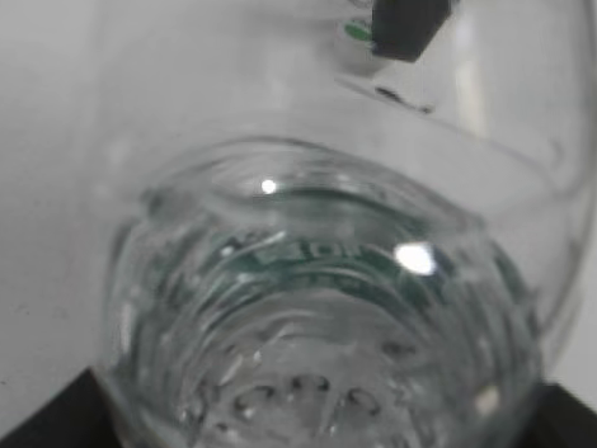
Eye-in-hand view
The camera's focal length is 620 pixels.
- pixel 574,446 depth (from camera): 3.1 inches
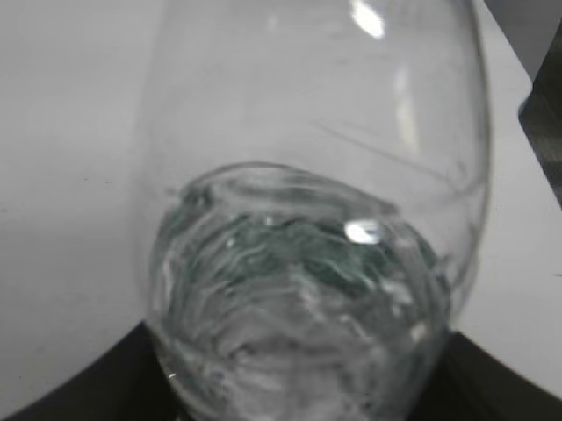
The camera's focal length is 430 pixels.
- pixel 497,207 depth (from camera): 8.7 inches
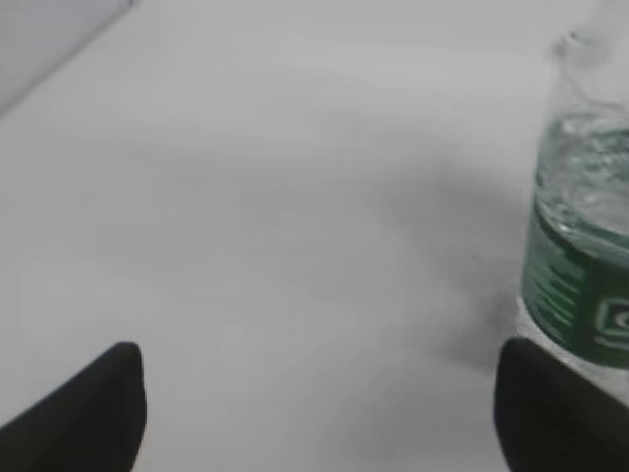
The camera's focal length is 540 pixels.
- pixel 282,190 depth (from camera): 13.4 inches
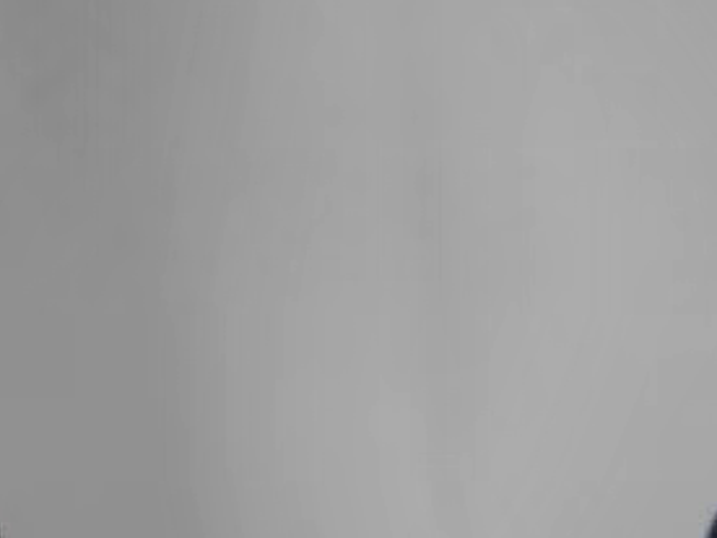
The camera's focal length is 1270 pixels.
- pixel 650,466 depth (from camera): 13.1 inches
